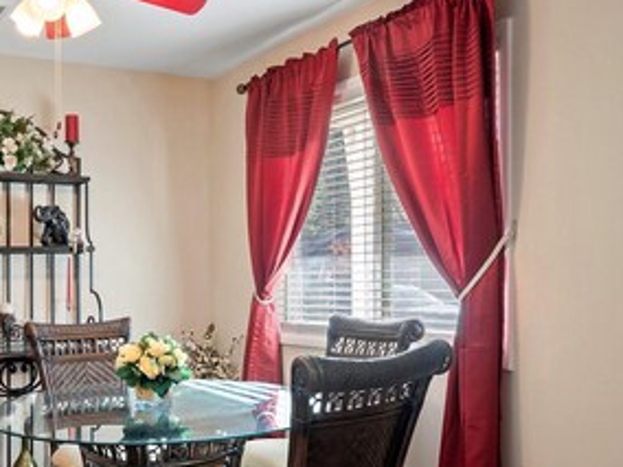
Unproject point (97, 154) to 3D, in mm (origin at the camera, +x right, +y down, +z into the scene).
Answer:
(-1365, -501, 4401)

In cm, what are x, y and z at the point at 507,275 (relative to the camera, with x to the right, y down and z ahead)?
(75, 17, 294)

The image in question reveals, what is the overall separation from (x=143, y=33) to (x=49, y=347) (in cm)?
184

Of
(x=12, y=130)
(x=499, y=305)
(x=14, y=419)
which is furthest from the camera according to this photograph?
(x=12, y=130)

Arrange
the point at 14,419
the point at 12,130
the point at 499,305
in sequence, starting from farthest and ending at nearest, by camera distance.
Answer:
1. the point at 12,130
2. the point at 499,305
3. the point at 14,419

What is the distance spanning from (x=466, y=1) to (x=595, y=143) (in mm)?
771

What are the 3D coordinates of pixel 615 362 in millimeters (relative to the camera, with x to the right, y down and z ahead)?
(1038, 461, 2624)

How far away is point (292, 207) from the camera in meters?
4.02

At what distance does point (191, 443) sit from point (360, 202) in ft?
6.28

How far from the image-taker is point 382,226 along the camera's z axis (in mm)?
3689

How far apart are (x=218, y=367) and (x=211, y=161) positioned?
4.69 feet

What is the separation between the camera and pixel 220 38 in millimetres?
4135

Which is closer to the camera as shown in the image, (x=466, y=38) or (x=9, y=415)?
(x=9, y=415)

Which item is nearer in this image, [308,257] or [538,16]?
[538,16]

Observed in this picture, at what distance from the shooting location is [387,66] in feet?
11.0

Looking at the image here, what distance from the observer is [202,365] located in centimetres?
447

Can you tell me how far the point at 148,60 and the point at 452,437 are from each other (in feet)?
9.47

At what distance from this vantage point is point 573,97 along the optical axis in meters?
2.81

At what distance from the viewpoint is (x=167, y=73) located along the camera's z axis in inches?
186

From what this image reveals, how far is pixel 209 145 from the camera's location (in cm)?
491

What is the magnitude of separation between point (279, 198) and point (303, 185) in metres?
0.21

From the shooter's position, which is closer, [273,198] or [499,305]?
[499,305]

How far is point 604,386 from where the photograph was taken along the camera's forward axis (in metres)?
2.65
